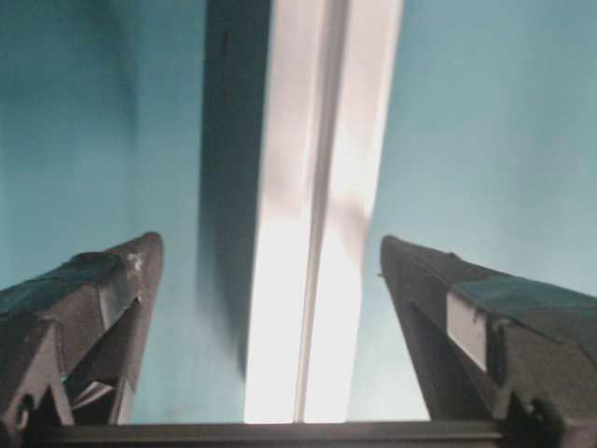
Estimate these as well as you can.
distance camera to the surface at (464, 157): 206 mm
lens-to-surface at (491, 34) distance: 194 mm
the surface at (568, 58) depth: 195 mm
the surface at (209, 281) range from camera: 214 mm
the surface at (64, 91) observed depth: 190 mm
the surface at (46, 198) camera range: 200 mm
Euclidean the surface at (46, 198)–the surface at (209, 281): 63 mm
